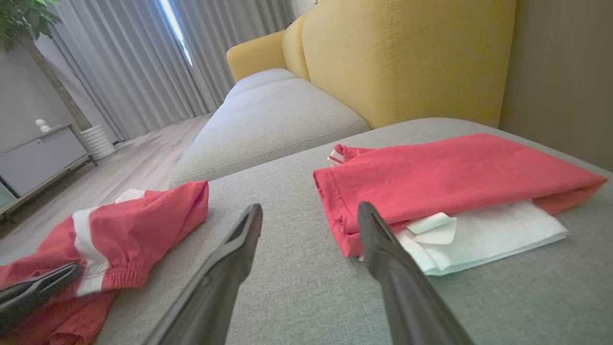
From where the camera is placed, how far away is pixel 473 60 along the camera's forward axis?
49.0cm

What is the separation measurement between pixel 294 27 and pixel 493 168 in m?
1.668

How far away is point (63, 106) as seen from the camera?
96.86 inches

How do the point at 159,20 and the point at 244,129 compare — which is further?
the point at 159,20

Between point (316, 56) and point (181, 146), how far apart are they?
5.444 feet

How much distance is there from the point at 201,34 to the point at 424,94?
3.394 metres

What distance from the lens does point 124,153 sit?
261.5cm

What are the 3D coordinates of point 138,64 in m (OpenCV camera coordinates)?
(-2.170, -1.637, 2.958)

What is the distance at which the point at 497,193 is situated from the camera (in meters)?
0.181

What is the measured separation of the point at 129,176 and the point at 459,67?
2217 millimetres

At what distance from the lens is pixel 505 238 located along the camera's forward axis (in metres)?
0.169

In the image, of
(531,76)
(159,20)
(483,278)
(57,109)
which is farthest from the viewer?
(159,20)

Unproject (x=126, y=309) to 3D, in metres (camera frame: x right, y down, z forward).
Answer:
(-0.159, 0.104, 0.202)

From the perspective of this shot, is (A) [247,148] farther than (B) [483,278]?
Yes

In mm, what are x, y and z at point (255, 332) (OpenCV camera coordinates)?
(-36, 98, 163)

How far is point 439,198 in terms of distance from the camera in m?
0.191

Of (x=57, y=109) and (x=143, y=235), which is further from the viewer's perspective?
(x=57, y=109)

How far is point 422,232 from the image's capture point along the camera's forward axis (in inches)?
6.95

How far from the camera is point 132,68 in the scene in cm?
297.0

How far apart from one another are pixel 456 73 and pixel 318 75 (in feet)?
2.567

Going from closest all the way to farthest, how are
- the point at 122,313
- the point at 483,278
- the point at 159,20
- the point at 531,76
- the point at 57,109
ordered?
the point at 483,278, the point at 122,313, the point at 531,76, the point at 57,109, the point at 159,20

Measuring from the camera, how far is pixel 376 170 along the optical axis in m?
0.237

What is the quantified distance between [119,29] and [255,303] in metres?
3.982
